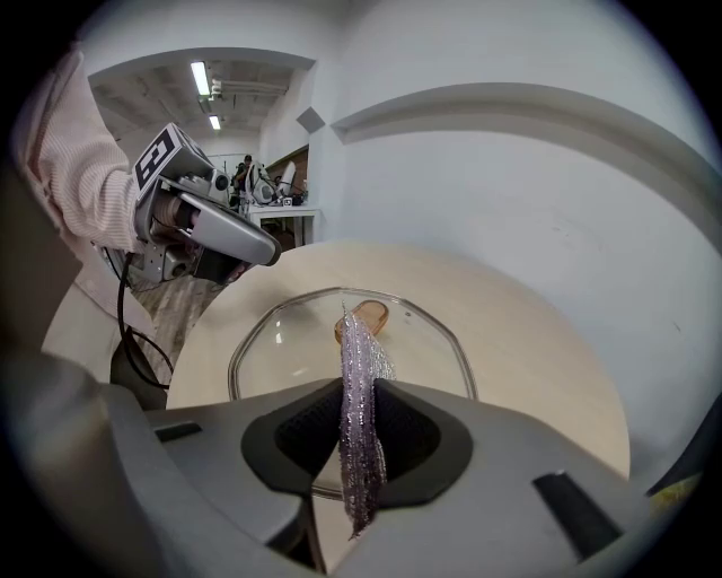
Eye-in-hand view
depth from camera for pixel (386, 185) Approximately 101.2 cm.
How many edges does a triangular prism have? Nine
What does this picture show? A gripper holds a shiny, purplish-silver strip over a clear glass dish on a light round table, while a person in a pale pink ribbed sleeve holds another gripper device at the left.
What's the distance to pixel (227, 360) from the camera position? The depth is 16.7 cm.
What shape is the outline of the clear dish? Many-sided, like a polygon
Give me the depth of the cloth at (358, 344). Approximately 11.0 cm.
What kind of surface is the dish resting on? It is resting on a light wood-coloured tabletop with a rounded edge.
